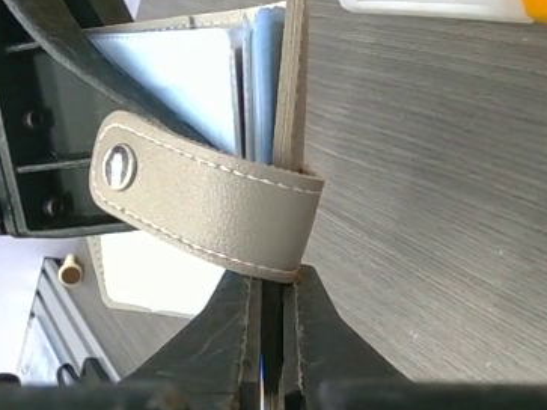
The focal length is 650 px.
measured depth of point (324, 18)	0.414 m
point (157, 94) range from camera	0.161 m
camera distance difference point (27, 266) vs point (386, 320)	0.460 m
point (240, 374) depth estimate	0.082 m
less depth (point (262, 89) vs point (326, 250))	point (262, 89)
